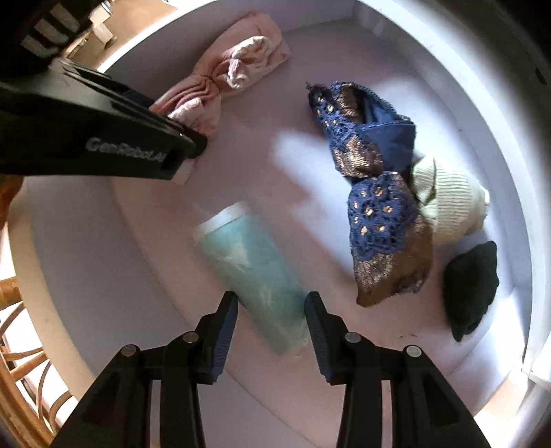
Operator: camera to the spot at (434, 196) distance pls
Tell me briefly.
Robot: Approximately 0.109 metres.
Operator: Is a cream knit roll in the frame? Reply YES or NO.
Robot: YES.
